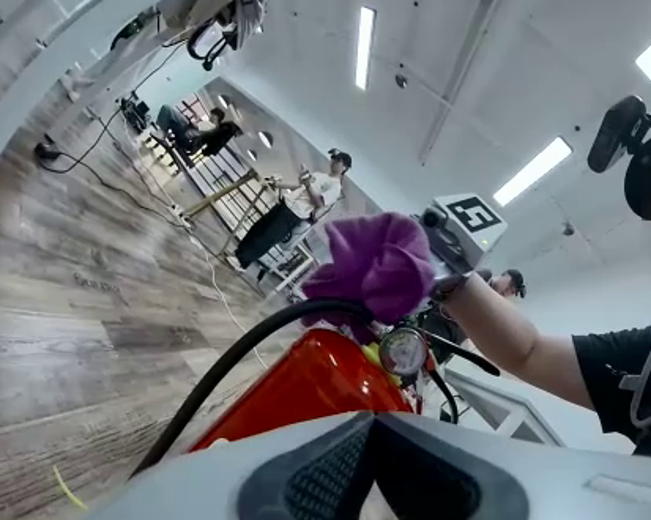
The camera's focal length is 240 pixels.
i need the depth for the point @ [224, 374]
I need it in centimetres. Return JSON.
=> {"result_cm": 18.5}
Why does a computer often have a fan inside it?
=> The fan moves air over the parts to keep them from overheating.
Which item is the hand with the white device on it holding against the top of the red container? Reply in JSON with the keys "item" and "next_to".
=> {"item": "purple cloth", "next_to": "red container"}
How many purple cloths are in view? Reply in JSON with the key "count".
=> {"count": 1}
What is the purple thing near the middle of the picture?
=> A purple cloth
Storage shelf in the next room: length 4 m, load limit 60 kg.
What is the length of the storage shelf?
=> 4 m
